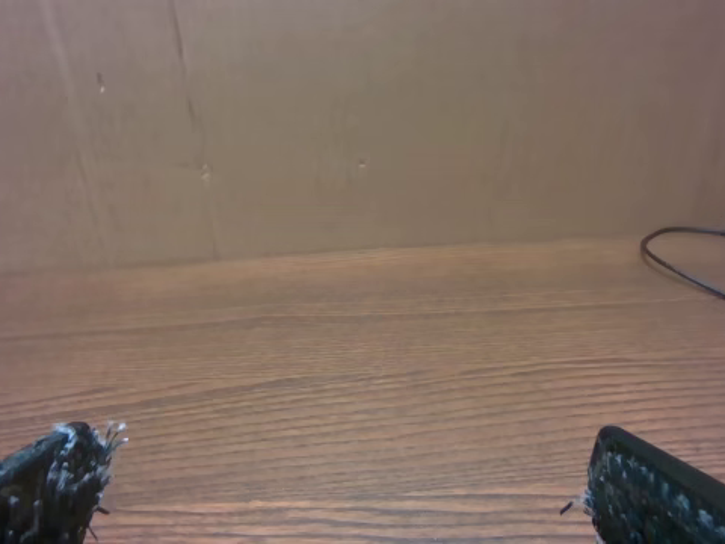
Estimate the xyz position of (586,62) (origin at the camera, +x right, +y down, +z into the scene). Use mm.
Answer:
(252, -235, 550)

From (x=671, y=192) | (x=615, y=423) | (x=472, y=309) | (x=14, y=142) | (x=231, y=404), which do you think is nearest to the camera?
(x=615, y=423)

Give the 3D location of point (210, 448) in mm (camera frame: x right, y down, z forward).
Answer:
(-107, 124, 343)

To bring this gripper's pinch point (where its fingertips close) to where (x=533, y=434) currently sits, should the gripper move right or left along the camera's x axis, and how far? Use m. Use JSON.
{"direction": "right", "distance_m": 0.120}

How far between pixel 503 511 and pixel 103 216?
0.568 meters

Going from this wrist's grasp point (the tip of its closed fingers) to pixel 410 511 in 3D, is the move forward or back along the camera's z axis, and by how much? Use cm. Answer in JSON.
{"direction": "forward", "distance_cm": 19.5}

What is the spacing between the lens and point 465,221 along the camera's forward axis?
62.8 centimetres

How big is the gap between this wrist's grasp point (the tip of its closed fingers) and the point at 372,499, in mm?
229

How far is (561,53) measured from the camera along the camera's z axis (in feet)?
1.791

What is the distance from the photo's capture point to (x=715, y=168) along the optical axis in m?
0.605

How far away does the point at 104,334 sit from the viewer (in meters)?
0.488

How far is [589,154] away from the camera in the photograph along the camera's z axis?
595mm

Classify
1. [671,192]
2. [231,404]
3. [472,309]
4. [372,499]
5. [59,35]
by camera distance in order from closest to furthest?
[372,499], [231,404], [472,309], [59,35], [671,192]

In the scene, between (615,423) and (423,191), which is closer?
(615,423)

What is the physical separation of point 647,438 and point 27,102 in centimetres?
69.4

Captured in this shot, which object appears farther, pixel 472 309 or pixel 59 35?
pixel 59 35

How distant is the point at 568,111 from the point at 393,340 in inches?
13.81

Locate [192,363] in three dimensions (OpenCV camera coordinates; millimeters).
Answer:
(-152, 82, 437)

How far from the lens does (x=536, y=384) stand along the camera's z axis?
0.386m

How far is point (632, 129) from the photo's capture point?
58.3 centimetres

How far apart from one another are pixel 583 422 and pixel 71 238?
62.2 centimetres

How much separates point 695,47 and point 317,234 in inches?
18.95

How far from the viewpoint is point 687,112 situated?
575 mm

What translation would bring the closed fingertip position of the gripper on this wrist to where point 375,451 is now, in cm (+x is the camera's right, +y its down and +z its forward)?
(1.1, 8.7, 23.9)

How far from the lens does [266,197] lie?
60.9 centimetres

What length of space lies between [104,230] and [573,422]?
57.7 centimetres

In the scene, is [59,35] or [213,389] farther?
[59,35]
